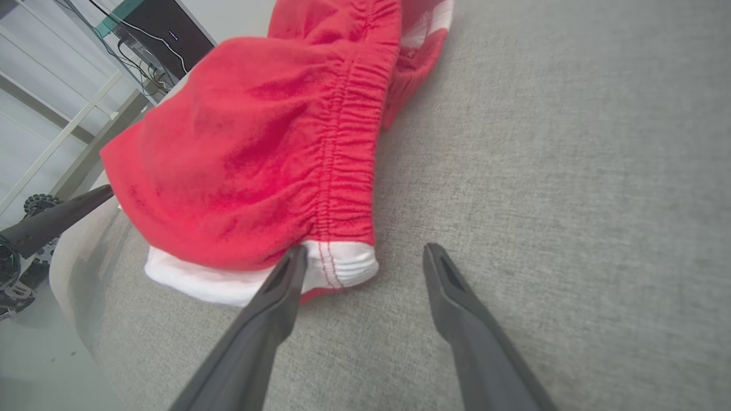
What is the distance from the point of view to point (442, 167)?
4.96 inches

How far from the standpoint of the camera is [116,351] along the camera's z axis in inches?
7.51

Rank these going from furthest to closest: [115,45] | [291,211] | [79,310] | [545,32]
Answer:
[115,45] > [79,310] > [545,32] > [291,211]

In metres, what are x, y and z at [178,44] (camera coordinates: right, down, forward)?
(-0.909, -0.781, 1.412)

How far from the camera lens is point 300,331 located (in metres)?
0.12

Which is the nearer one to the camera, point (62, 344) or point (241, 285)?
point (241, 285)

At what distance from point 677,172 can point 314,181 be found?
0.376 feet

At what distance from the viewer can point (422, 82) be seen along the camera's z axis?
0.16 m

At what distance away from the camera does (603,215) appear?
89mm

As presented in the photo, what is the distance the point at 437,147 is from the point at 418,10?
0.274ft

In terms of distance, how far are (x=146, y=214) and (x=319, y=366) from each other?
10.7 centimetres

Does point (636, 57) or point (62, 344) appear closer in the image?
point (636, 57)

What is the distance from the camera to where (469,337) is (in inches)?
2.69

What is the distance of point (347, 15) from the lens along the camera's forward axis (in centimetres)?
13.1

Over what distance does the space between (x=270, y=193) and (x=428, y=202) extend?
64 mm

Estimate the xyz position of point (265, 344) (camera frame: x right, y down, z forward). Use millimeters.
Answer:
(-25, 34, 68)

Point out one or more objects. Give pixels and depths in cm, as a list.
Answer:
- waistband [350, 168]: 10.6 cm

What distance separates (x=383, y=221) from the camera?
12.7cm
